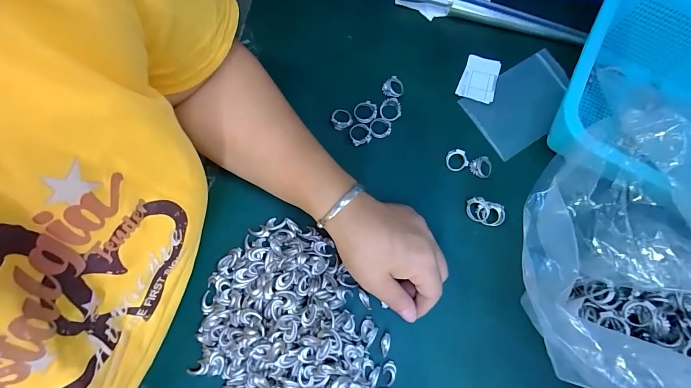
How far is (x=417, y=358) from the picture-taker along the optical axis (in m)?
0.301

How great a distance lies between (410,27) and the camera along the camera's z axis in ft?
1.258

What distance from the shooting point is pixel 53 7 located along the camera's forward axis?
0.123 metres

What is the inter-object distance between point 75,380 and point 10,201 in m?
0.107

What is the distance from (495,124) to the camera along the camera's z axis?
0.352 m

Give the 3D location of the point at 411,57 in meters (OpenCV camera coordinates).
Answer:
(0.072, -0.150, 0.367)

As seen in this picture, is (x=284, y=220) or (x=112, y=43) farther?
(x=284, y=220)

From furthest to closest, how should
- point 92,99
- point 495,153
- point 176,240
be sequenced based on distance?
point 495,153 > point 176,240 > point 92,99

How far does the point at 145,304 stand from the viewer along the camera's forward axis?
22.1 cm

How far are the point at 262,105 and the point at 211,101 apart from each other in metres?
0.039

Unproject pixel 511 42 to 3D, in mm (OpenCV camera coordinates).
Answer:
(182, -166, 365)

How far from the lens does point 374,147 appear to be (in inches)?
13.54

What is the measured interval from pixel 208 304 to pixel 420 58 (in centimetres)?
32.8

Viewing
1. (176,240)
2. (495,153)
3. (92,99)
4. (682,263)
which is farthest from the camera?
(495,153)

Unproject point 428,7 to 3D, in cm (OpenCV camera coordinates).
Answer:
(9.3, -21.0, 37.6)

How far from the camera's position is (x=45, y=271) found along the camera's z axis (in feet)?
0.527

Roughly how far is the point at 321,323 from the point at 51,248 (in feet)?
0.639

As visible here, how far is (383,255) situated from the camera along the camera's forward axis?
0.259 meters

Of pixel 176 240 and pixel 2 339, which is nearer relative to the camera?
pixel 2 339

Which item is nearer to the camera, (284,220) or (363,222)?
(363,222)

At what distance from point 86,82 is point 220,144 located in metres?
0.140

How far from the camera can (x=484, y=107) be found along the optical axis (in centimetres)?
35.4
